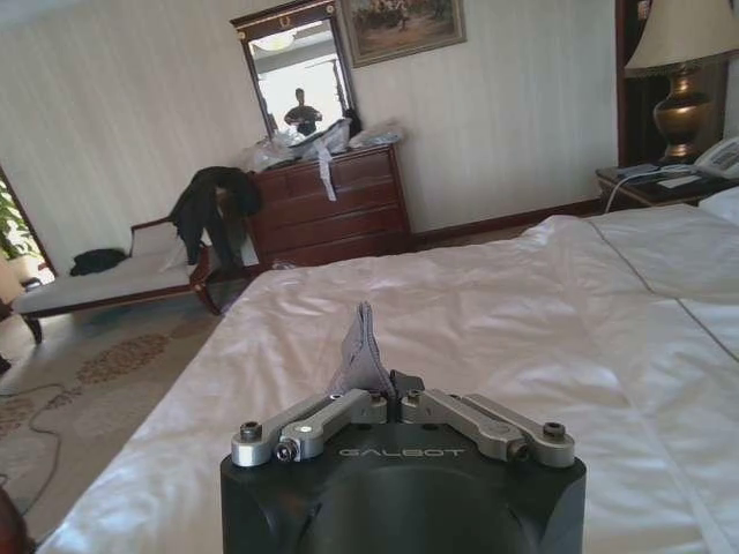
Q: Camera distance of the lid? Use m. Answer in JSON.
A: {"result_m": null}
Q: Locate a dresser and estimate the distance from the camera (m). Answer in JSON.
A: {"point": [328, 209], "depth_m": 3.20}
